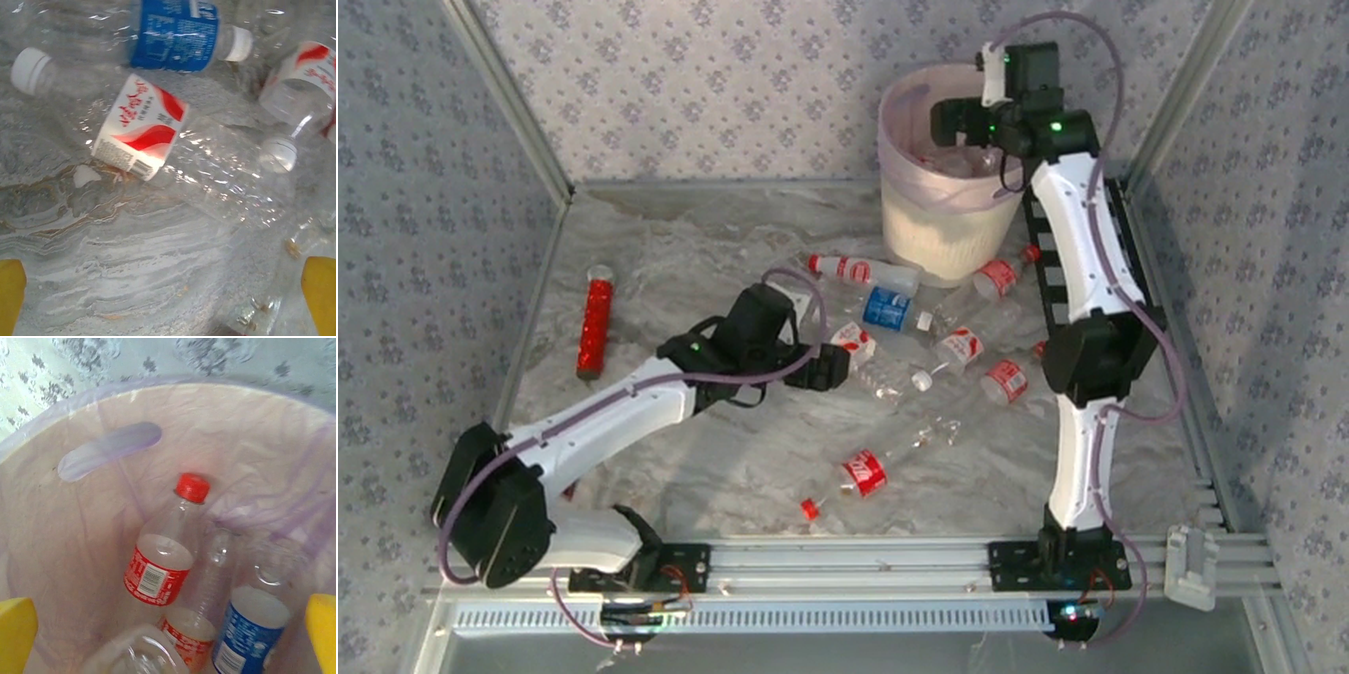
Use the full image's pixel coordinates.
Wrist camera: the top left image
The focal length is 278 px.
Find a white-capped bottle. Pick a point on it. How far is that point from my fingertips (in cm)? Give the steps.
Where the fingertips would meet: at (161, 274), depth ≈ 9.3 cm
White-capped bottle: at (140, 127), depth ≈ 18.5 cm
Forward = object depth − fingertip depth = 18.5 − 9.3 = 9.2 cm
Right of the fingertips ≈ -1.3 cm
Down from the fingertips ≈ -6.3 cm
Total distance = √(forward² + right² + down²) = √(9.2² + (-1.3)² + (-6.3)²) = 11.2 cm
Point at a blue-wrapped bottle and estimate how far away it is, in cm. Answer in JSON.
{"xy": [176, 31], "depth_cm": 21.7}
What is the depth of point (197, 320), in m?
0.232
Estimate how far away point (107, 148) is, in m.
0.194
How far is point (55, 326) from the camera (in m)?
0.199
